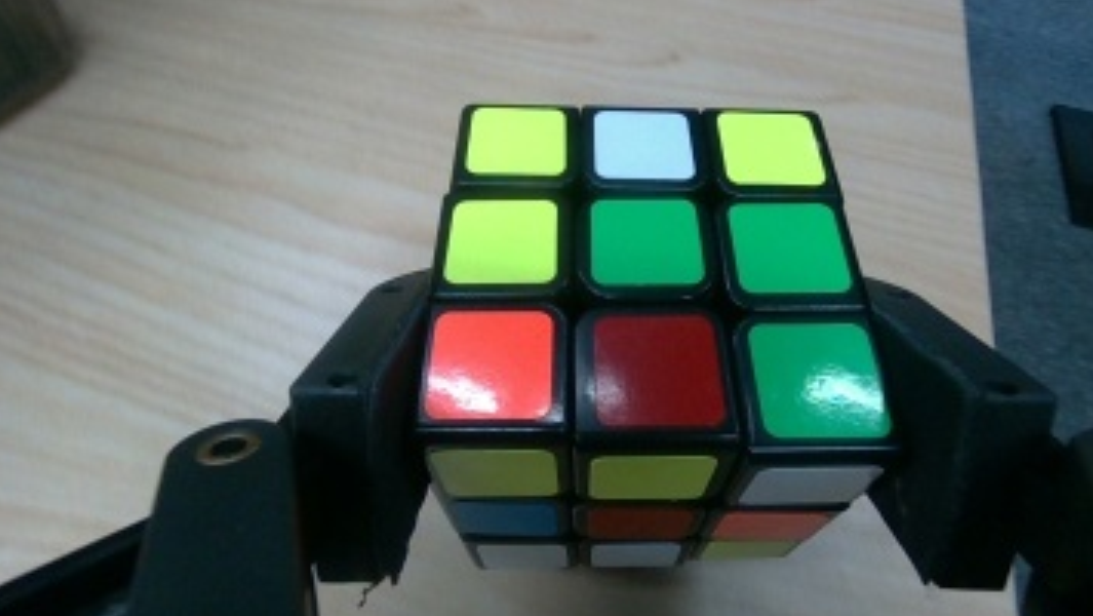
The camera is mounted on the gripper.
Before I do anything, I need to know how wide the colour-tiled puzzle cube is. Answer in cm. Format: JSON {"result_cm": 4.9}
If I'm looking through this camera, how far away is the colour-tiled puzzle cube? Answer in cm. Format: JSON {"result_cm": 6.8}
